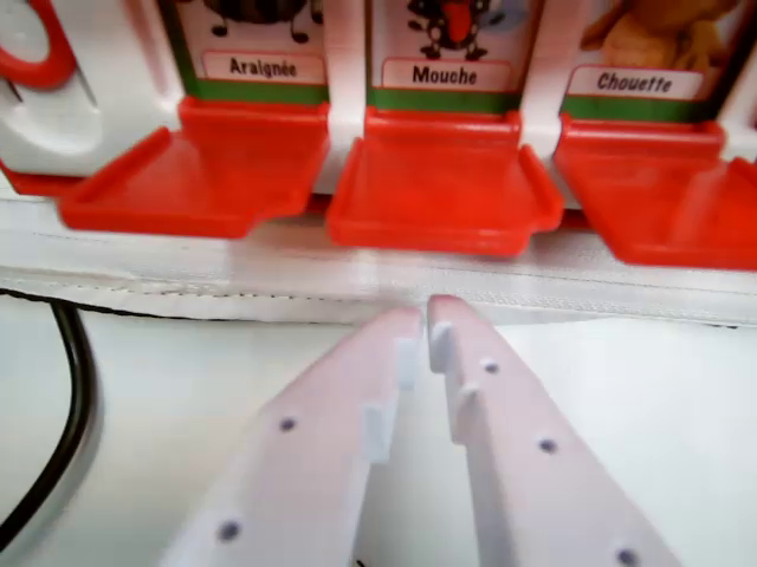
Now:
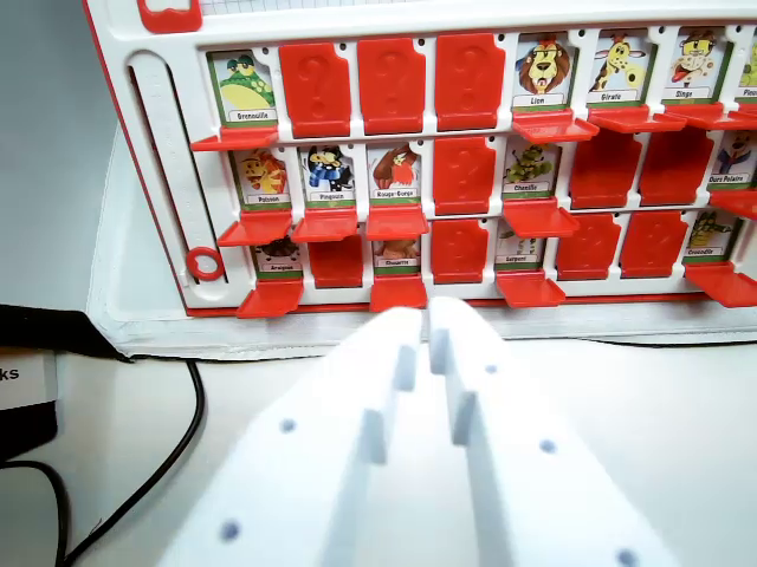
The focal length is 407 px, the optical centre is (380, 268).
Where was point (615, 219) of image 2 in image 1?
out of view
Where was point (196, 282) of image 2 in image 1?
[15, 97]
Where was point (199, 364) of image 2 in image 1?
[79, 310]
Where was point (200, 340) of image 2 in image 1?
[68, 258]
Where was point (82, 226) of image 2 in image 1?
out of view
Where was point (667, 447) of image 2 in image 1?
out of view
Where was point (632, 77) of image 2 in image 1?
out of view
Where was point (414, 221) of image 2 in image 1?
out of view
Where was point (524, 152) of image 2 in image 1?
out of view
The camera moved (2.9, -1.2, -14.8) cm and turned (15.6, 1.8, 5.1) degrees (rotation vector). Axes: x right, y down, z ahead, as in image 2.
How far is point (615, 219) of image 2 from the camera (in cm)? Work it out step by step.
In image 1: out of view, so can't triangulate
Depth by eye ≈ 20.4 cm
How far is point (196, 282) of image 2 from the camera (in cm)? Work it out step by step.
In image 1: (15, 97)
Lens distortion: small
With the camera's turn undone = (15, 97) rotated by (-15.6, -1.8, -5.1) degrees = (7, 245)
Disparity in x = 7 - 196 = -189 px
Pixels from centre = 7 - 380 = -373 px
Depth = (focal length · move right - pixels from centre · move ahead) / disparity = (407 · 2.9 - (-373) · (-14.8)) / (-189) = (1180.3 - 5520.4) / (-189) = -4340.1 / (-189) = 23.0 cm
